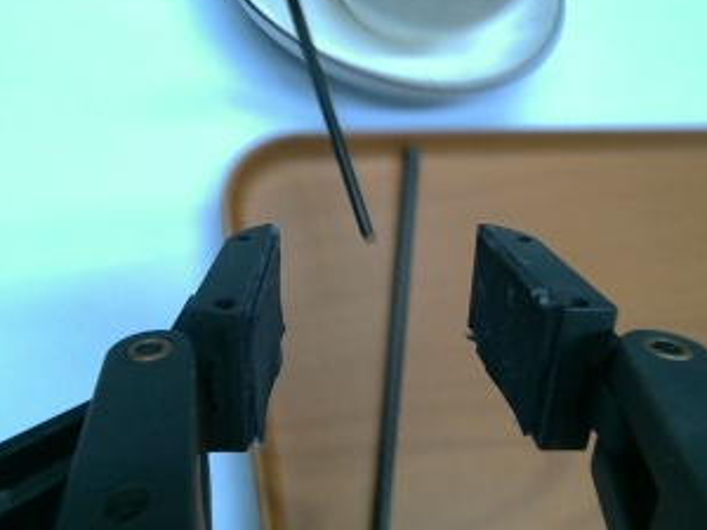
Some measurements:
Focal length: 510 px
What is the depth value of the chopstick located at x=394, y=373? 7.4 in from the camera.
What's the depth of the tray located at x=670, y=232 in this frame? Approximately 10.2 in.
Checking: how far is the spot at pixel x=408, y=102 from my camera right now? It's 9.8 in away.
